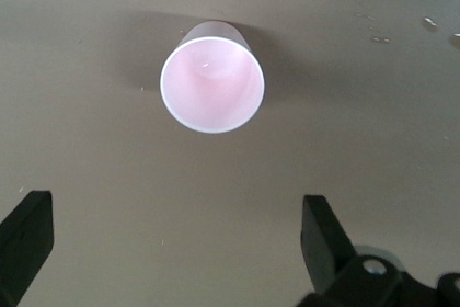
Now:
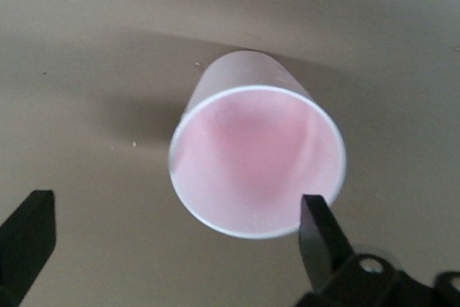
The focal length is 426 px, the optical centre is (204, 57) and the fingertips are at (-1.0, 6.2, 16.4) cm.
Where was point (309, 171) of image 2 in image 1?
[247, 98]
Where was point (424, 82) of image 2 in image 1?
[337, 39]
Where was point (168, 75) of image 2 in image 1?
[158, 39]
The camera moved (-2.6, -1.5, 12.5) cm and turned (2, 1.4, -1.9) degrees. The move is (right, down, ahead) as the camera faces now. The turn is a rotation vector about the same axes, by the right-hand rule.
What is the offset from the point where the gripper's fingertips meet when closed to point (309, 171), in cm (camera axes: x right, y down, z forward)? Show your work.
In image 1: (247, 98)
Lens distortion: small
With the camera's turn undone = (247, 98) rotated by (-2, -1.4, 1.9) degrees = (235, 114)
Disparity in x = 235 - 309 = -74 px
Pixels from centre = 235 - 204 = 31 px
Depth = (focal length * move right - pixels from centre * move ahead) / disparity = (426 * (-2.6) - 31 * 12.5) / (-74) = (-1107.6 - 387.5) / (-74) = -1495.1 / (-74) = 20.2 cm
Right of the camera = (x - centre x) * depth / focal length = (309 - 204) * 20.2 / 426 = 5.0 cm
Down from the camera = (y - centre y) * depth / focal length = (171 - 57) * 20.2 / 426 = 5.4 cm
From the fingertips = (right, down, depth) - fingertips = (5.0, 5.4, 20.2) - (-1.0, 6.2, 16.4) = (6.0, -0.8, 3.8) cm
Would the fingertips close on that exact spot? no
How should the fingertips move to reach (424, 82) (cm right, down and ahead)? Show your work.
In image 1: (337, 39)
Lens distortion: small
With the camera's turn undone = (337, 39) rotated by (-2, -1.4, 1.9) degrees = (326, 58)
Disparity in x = 326 - 424 = -98 px
Pixels from centre = 326 - 204 = 122 px
Depth = (focal length * move right - pixels from centre * move ahead) / disparity = (426 * (-2.6) - 122 * 12.5) / (-98) = (-1107.6 - 1525) / (-98) = -2632.6 / (-98) = 26.9 cm
Right of the camera = (x - centre x) * depth / focal length = (424 - 204) * 26.9 / 426 = 13.9 cm
Down from the camera = (y - centre y) * depth / focal length = (82 - 57) * 26.9 / 426 = 1.6 cm
From the fingertips = (right, down, depth) - fingertips = (13.9, 1.6, 26.9) - (-1.0, 6.2, 16.4) = (14.9, -4.6, 10.5) cm
Would the fingertips close on that exact spot? no
